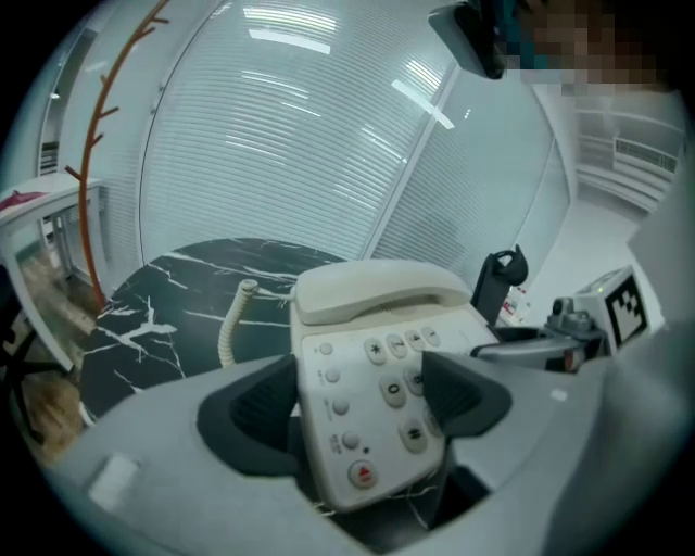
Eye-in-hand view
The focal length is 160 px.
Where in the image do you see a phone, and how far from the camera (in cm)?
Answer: (369, 357), 10cm
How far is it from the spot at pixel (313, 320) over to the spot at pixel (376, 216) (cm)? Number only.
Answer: 63
